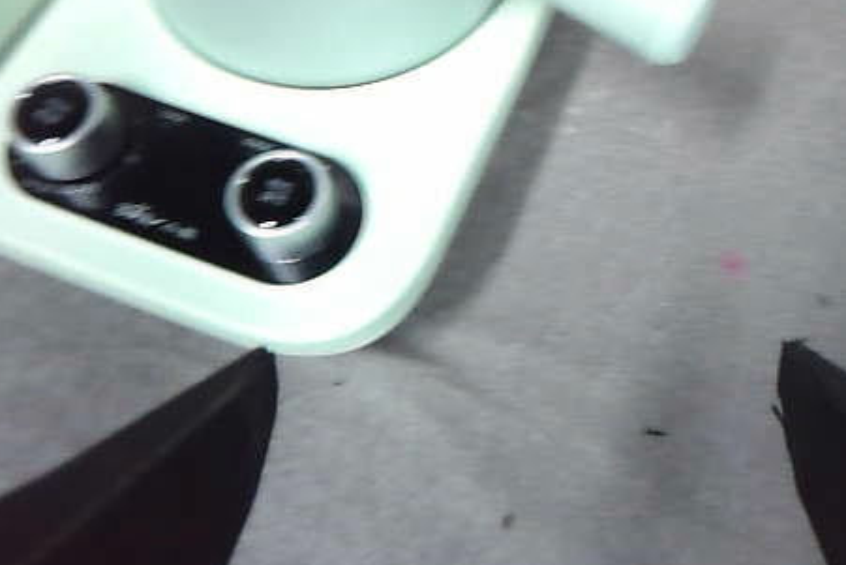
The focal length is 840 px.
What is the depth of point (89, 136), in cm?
28.7
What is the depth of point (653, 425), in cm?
31.7
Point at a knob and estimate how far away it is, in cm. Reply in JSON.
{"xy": [66, 121], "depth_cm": 28.8}
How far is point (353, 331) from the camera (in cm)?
27.5
